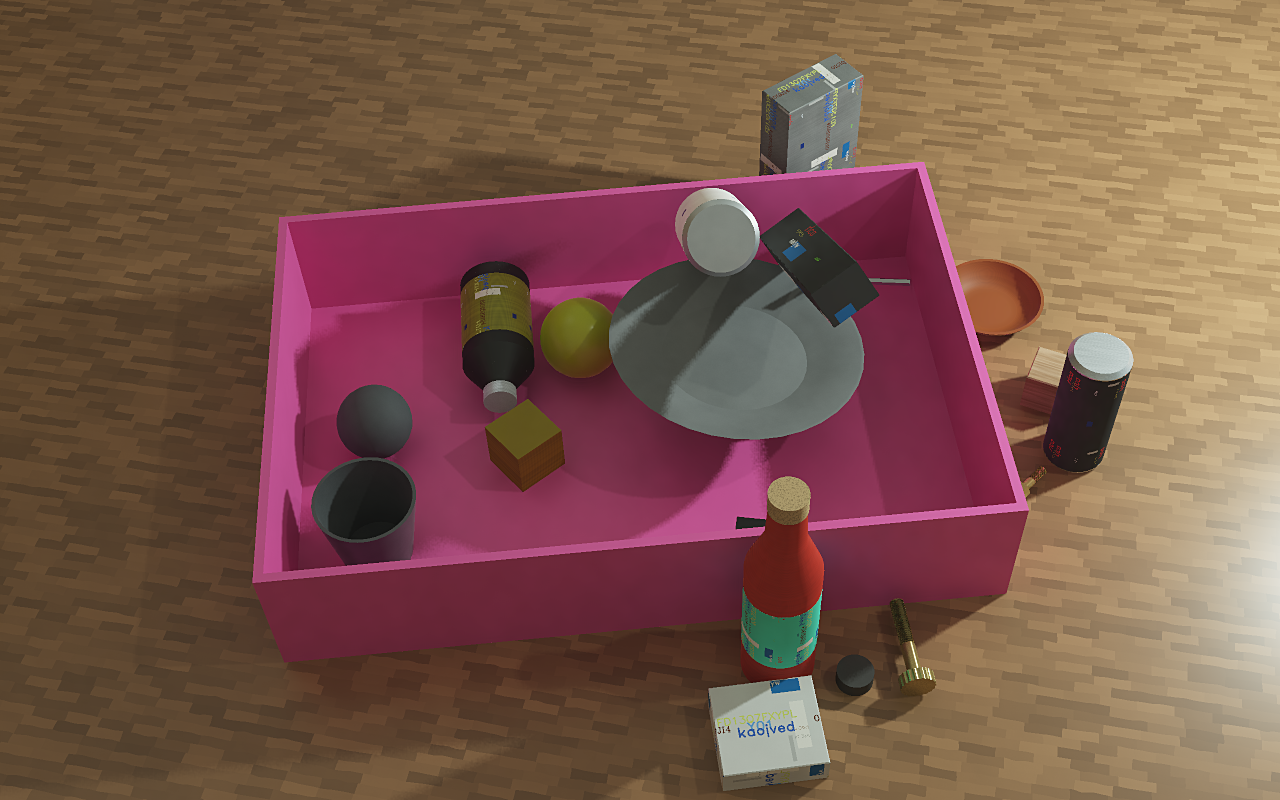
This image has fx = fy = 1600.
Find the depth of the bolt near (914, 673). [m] 1.26
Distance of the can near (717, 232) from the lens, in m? 1.35
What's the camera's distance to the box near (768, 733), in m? 1.23
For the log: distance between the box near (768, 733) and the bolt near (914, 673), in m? 0.13
